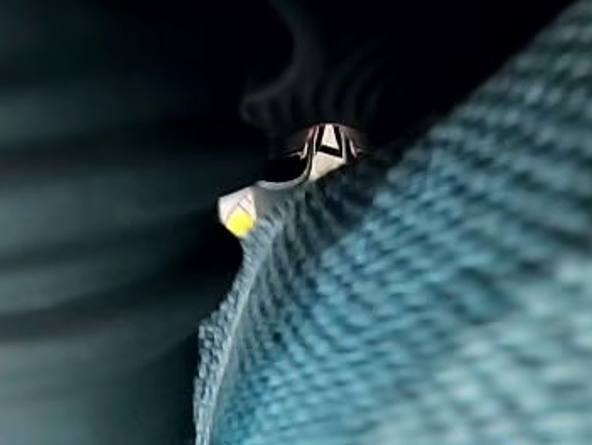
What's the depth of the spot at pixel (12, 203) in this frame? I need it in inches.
2

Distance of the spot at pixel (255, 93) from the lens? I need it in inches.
3

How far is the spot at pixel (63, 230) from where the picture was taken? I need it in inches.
2

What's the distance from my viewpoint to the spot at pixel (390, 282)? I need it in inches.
3

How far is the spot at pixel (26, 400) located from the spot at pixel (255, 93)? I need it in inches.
2

